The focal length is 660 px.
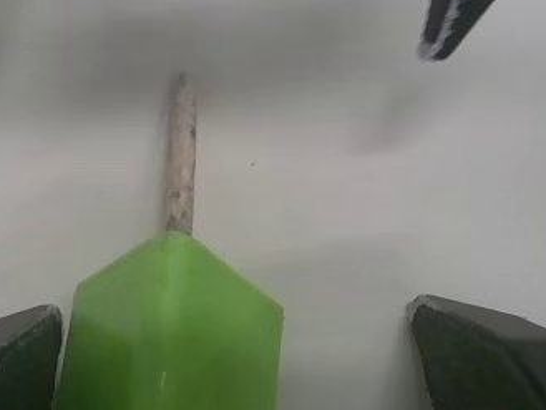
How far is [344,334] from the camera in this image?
10.1 centimetres

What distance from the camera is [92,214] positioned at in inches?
4.13

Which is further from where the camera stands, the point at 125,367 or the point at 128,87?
the point at 128,87

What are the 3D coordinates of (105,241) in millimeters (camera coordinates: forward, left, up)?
(103, 27, -6)

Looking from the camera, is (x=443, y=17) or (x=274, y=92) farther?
(x=274, y=92)

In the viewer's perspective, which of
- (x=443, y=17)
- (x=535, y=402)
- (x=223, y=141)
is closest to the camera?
(x=535, y=402)

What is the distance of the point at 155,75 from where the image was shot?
119 millimetres

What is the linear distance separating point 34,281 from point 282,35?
0.063 meters

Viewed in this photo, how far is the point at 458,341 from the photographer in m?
0.082

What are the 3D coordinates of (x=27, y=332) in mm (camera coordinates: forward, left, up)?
(77, 30, -16)

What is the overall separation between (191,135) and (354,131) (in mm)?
28

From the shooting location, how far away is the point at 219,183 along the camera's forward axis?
0.110 meters

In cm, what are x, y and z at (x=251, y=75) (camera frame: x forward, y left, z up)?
(12.1, 0.4, 2.3)

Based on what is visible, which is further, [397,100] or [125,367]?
[397,100]

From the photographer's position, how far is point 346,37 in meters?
0.126

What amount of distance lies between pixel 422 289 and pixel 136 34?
68 millimetres

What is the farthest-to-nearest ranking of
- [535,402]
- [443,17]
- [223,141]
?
[223,141] → [443,17] → [535,402]

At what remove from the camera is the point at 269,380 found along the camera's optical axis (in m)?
0.087

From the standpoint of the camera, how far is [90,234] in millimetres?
103

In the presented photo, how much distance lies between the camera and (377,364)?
99 mm

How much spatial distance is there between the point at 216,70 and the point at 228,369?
6.0 cm

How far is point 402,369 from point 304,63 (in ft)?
0.186
